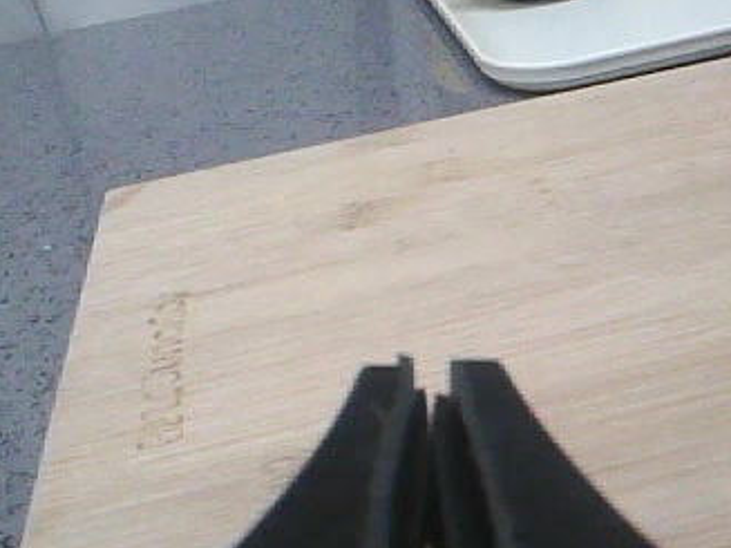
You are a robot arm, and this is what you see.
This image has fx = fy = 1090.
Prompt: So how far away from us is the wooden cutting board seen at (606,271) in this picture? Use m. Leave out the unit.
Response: 0.268

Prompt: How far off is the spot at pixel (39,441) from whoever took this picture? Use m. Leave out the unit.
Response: 0.280

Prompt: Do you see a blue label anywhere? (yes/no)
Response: no

